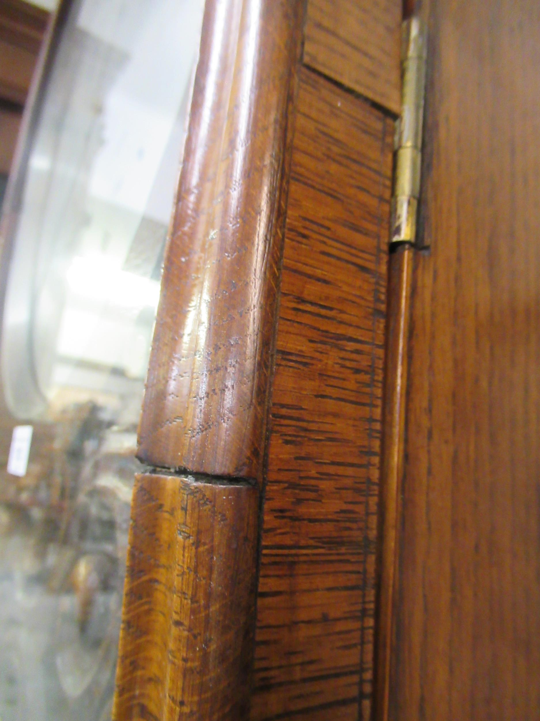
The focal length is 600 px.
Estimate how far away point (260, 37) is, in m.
0.204
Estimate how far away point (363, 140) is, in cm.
22.4
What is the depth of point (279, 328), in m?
0.195
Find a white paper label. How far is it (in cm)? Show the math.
Pixel: (19, 450)
Edge pixels: (15, 475), (24, 425)
Apparent size = sqrt((24 - 15)^2 + (475 - 425)^2) = 51 px
Real size: about 3.5 cm
Depth = focal length * real size / apparent size = 600 * 3.5 / 51 = 41.2 cm
